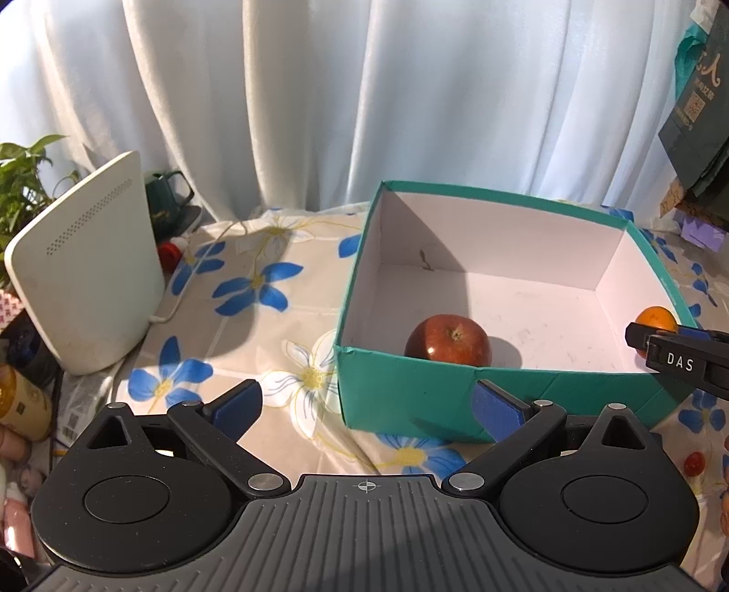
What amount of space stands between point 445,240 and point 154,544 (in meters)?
0.360

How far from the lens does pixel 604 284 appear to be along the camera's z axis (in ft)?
1.116

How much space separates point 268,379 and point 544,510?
267 millimetres

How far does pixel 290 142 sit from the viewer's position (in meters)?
0.414

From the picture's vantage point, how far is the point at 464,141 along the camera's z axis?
0.463 metres

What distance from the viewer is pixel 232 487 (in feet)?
0.201

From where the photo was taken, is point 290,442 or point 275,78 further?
point 275,78

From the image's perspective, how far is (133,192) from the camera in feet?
0.959

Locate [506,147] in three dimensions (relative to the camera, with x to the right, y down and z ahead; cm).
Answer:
(22.8, -24.6, 47.5)

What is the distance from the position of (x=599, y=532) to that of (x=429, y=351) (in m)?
0.206

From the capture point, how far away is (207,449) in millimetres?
70

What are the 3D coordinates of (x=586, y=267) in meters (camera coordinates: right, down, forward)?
(0.263, -0.039, 0.342)

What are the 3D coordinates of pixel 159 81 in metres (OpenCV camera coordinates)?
(-0.247, -0.264, 0.290)

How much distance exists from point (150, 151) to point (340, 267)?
36.9 centimetres

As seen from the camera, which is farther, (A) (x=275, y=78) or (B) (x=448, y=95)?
(B) (x=448, y=95)

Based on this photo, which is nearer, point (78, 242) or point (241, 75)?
point (78, 242)

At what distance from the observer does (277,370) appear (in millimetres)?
292

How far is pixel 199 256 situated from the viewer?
0.413 metres

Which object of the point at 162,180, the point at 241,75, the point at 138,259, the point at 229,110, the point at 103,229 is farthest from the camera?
the point at 162,180

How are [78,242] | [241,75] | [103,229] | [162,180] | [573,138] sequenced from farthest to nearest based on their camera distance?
[573,138]
[162,180]
[241,75]
[103,229]
[78,242]

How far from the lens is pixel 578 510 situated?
4.7cm

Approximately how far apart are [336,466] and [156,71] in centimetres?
45.9

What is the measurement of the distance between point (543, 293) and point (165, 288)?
45.7 centimetres
